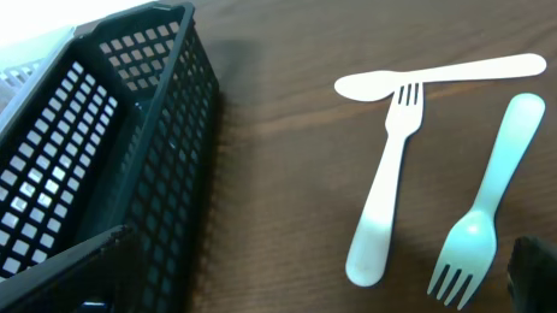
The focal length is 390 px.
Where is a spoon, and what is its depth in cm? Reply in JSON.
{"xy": [368, 86], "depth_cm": 33.2}
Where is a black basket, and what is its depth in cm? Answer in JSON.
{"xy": [93, 166], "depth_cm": 33.3}
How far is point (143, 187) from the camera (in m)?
0.216
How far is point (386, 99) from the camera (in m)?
0.316
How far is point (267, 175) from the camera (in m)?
0.294
